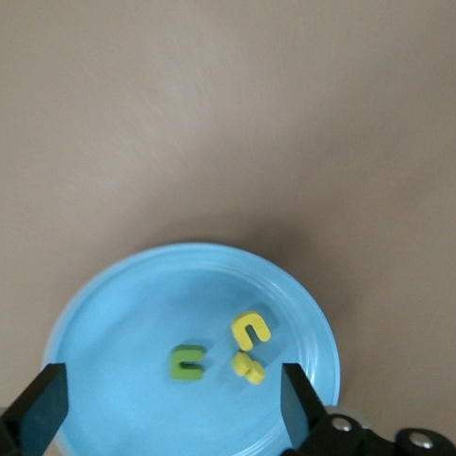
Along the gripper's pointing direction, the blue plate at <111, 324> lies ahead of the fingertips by 9.2 cm.
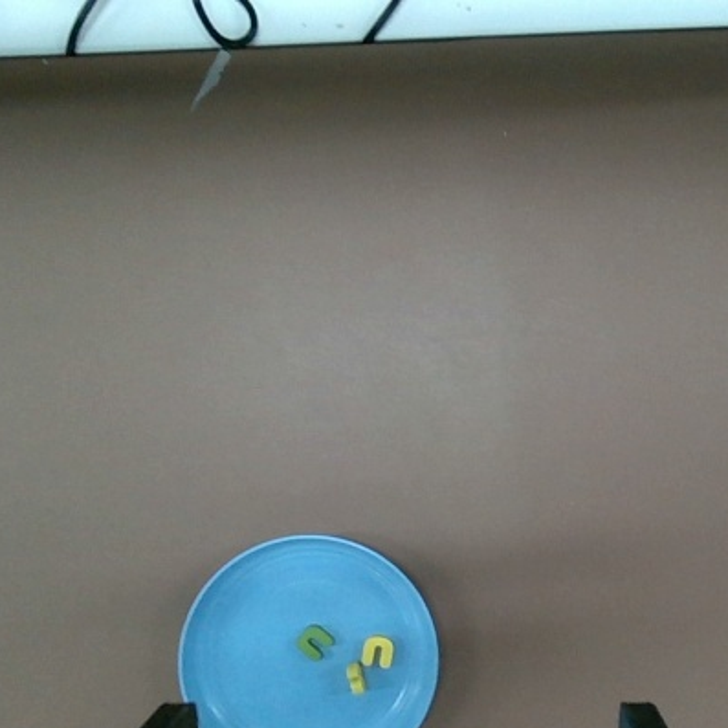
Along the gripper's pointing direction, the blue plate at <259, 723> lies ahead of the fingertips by 38.0 cm.
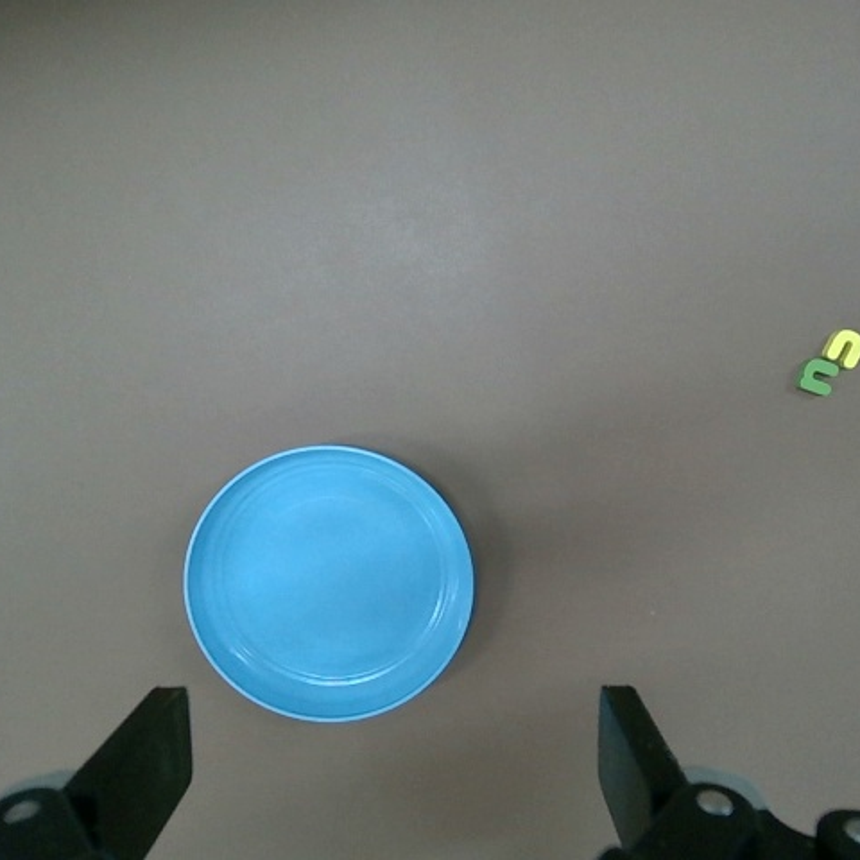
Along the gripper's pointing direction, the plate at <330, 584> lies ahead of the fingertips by 32.3 cm.
